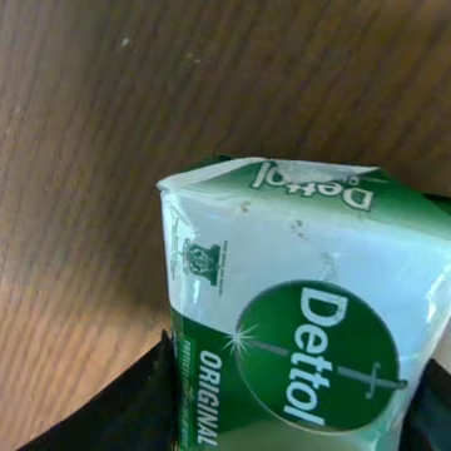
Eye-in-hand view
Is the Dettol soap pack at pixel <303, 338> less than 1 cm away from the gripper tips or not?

Nope.

